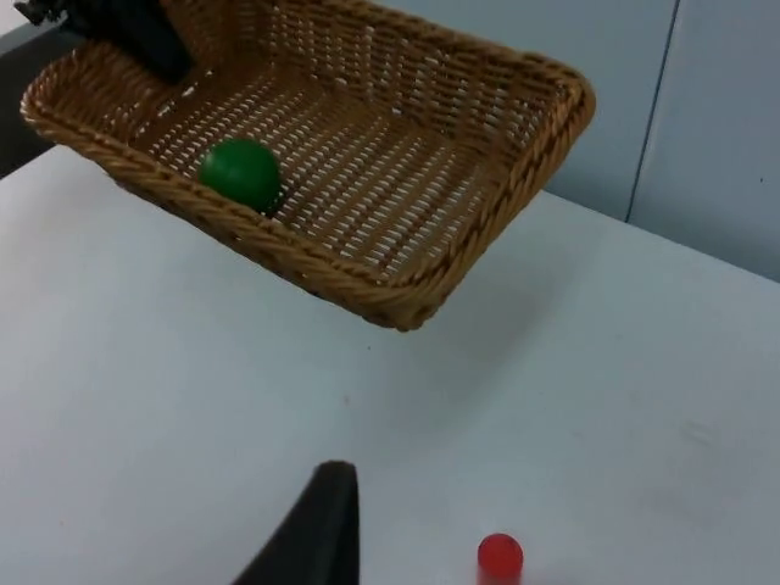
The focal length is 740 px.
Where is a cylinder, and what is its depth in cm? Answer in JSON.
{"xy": [500, 557], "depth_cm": 47.0}
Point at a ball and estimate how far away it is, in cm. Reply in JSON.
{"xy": [241, 174], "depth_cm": 42.9}
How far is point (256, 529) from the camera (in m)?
0.557
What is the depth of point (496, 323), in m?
0.679
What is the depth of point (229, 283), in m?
0.734
